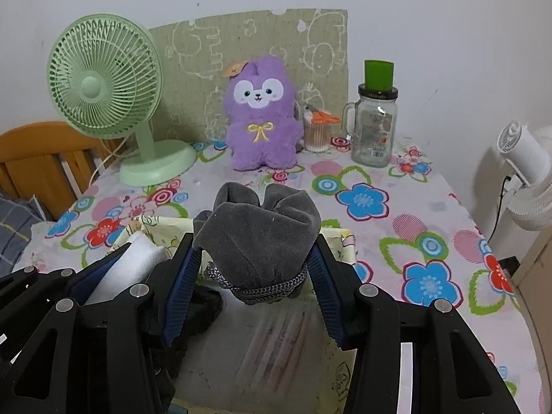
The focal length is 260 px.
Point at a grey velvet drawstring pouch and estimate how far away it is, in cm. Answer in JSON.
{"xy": [259, 235], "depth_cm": 9.6}
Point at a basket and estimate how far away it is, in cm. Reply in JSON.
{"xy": [343, 243], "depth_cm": 18.1}
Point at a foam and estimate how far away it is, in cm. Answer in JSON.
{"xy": [129, 265], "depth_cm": 11.0}
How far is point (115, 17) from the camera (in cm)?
28.7
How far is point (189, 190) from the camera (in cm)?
43.7
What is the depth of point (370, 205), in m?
0.353
